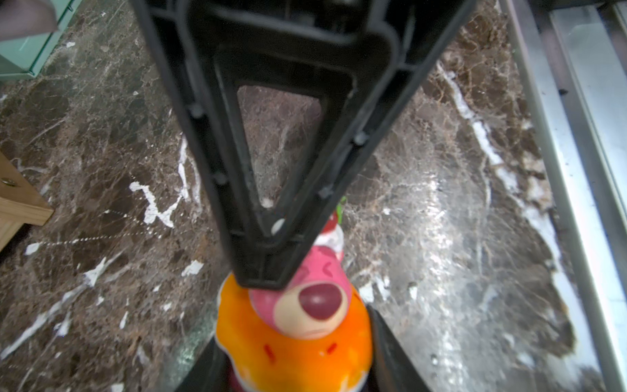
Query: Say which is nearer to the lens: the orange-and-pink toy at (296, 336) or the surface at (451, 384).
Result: The orange-and-pink toy at (296, 336)
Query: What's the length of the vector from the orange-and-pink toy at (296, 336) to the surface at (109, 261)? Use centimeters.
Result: 13.5 cm
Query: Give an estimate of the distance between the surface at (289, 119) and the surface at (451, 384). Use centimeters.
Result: 14.5 cm
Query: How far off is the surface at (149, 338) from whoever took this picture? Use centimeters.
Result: 11.6 cm
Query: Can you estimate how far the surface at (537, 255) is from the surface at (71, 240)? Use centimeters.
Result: 25.8 cm
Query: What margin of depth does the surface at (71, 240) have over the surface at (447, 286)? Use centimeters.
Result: 3.5 cm
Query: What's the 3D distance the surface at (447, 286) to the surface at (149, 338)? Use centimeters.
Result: 14.9 cm
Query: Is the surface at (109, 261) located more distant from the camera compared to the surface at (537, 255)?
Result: Yes
